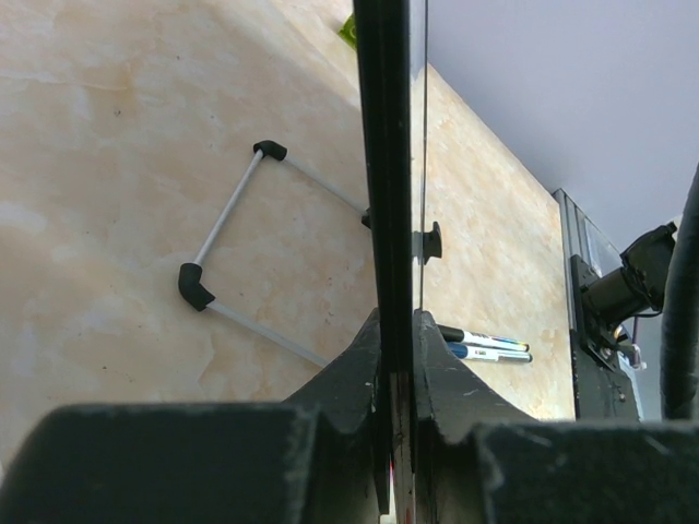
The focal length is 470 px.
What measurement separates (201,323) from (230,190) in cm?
9.8

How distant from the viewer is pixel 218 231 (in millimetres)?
281

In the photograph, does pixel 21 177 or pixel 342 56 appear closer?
pixel 21 177

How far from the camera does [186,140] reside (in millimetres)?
304

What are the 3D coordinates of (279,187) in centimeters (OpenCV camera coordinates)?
(-4.8, -5.2, 33.6)

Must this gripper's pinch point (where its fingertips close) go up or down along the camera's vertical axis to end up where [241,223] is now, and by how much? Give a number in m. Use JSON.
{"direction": "up", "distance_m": 0.043}

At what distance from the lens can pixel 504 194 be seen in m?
0.634

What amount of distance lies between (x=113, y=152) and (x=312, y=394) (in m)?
0.230

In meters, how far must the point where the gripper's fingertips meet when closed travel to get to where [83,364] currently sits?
0.135

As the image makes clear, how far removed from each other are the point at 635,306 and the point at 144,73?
561 millimetres

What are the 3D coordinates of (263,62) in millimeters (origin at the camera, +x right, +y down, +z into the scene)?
(-72, -170, 412)

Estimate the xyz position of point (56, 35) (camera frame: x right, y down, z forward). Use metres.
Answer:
(-0.165, -0.129, 0.284)

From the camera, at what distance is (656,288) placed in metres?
0.508

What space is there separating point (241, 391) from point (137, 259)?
82 mm

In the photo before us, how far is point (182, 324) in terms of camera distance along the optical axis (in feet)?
0.774

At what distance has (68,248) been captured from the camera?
0.728 feet

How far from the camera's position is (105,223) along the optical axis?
9.45 inches

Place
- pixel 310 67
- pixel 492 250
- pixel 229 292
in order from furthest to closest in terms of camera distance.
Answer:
pixel 492 250 > pixel 310 67 > pixel 229 292

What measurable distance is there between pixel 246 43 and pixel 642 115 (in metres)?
0.658

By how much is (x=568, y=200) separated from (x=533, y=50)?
0.269 metres

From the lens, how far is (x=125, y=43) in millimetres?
316

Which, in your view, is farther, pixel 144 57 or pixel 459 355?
pixel 459 355

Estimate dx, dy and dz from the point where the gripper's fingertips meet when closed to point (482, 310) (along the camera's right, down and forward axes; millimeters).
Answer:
(108, 26, 281)

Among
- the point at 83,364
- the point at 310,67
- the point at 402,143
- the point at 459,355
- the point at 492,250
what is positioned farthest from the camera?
the point at 492,250

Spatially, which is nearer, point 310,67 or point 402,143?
point 402,143

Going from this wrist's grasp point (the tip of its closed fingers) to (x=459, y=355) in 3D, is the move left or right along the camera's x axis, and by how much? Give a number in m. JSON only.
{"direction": "right", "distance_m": 0.069}

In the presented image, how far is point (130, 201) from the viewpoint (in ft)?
0.838
